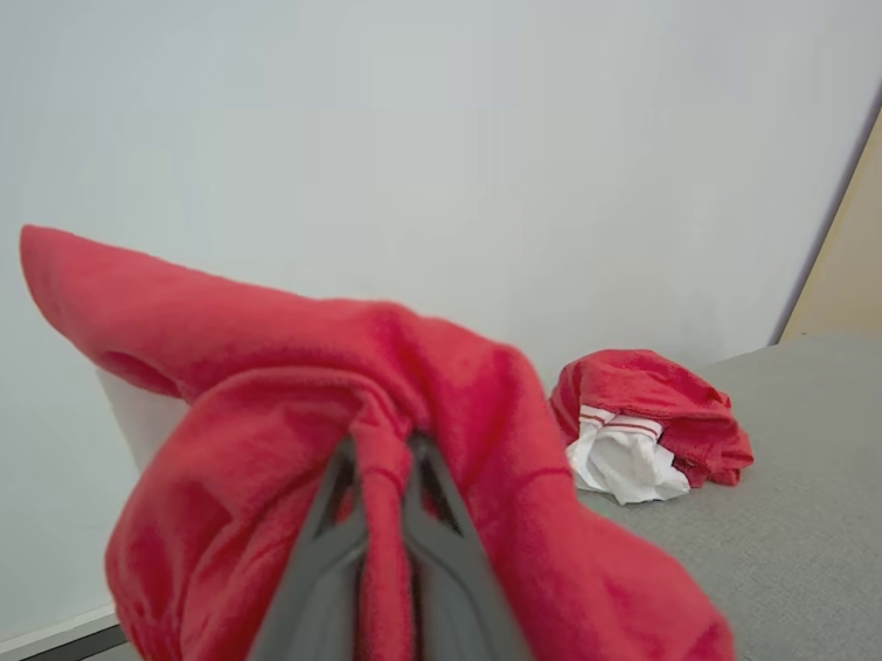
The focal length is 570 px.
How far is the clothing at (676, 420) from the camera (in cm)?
54.5
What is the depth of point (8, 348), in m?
0.516
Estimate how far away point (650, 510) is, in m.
0.526
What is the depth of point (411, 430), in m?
0.099
